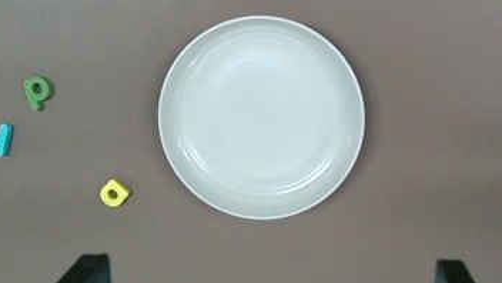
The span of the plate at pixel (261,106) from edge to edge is 0.198 metres.
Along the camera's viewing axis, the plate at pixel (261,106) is 0.548 metres out.
